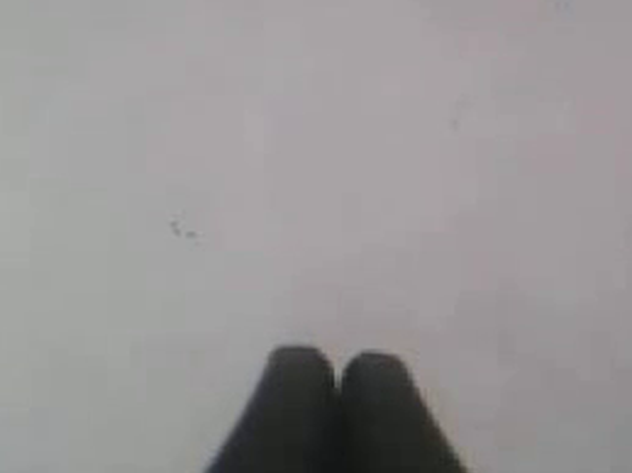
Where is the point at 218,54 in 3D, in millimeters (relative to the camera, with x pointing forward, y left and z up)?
(289, 24, 44)

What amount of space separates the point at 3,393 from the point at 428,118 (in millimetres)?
116

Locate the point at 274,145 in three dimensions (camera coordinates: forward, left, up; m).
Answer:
(0.282, 0.010, 0.022)

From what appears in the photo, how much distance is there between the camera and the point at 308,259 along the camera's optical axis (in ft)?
0.903

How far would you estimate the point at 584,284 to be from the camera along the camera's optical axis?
0.264 metres

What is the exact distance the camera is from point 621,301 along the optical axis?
262 millimetres

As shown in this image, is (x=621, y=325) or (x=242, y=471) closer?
(x=242, y=471)

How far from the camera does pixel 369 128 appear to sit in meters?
0.279

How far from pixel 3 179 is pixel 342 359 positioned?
9.4cm

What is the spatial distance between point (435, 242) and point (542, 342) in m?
0.032

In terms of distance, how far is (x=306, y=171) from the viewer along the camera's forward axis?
0.279m

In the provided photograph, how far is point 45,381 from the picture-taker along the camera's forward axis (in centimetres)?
27.9

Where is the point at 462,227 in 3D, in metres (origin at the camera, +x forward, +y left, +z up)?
(0.271, -0.033, 0.002)

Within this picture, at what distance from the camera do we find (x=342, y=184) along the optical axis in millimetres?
277

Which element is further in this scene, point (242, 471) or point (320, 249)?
point (320, 249)

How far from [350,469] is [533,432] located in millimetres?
170

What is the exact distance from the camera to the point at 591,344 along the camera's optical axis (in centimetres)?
26.1

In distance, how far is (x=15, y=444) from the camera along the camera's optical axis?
0.277m

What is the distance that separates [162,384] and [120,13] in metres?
0.092

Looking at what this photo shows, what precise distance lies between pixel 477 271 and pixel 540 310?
16 mm
